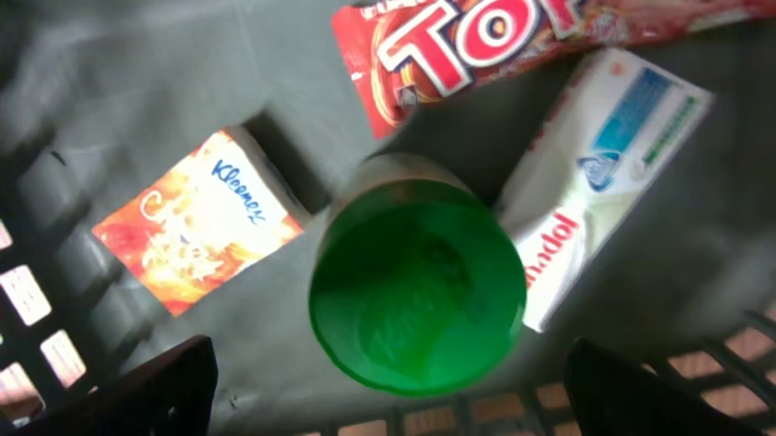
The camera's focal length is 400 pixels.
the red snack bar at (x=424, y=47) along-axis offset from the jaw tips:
0.089 meters.
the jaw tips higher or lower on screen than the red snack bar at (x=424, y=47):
Lower.
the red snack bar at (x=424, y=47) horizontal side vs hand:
Right.
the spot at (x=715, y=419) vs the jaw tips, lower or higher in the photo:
Lower.
